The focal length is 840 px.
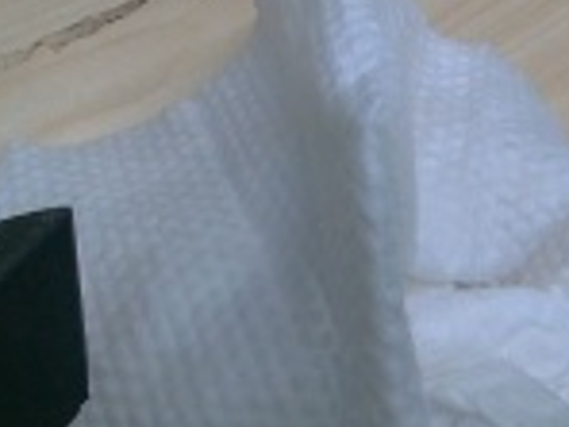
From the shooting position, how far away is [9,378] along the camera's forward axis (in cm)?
8.1

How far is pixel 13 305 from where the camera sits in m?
0.08

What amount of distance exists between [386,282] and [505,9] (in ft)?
0.40

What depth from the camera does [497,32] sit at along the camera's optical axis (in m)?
0.20

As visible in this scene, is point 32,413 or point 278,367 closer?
point 32,413

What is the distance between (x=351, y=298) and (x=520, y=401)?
30 mm

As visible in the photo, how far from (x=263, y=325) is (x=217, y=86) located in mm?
62

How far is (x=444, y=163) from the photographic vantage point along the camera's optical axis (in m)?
0.15

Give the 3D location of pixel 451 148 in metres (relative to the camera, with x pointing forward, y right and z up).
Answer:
(0.152, 0.031, 0.012)

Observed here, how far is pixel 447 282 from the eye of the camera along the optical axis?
5.66 inches

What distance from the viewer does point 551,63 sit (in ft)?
0.65

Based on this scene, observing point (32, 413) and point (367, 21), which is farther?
point (367, 21)

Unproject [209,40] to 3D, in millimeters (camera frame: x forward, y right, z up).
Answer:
(197, -17, 41)

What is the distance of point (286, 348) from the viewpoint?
127 millimetres

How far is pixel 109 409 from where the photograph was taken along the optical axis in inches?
5.28

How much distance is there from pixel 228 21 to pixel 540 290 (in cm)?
9.9

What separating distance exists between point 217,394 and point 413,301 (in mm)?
37

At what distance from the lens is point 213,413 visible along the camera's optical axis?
0.13 m

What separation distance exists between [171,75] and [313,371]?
9.3 cm

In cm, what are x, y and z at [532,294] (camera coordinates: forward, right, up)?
(14.6, 4.5, -1.4)
